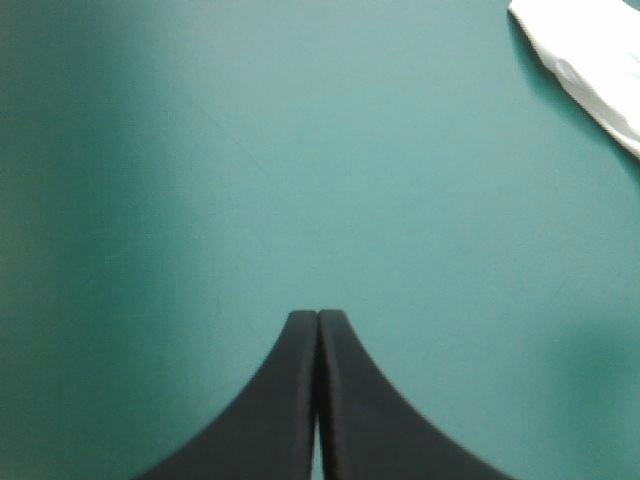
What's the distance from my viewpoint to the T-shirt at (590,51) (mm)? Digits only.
566
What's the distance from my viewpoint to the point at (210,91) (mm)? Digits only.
466
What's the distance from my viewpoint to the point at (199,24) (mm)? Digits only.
508
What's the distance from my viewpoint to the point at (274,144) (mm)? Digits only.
448
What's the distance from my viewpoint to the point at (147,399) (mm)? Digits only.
325
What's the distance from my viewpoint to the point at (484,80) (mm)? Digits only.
539
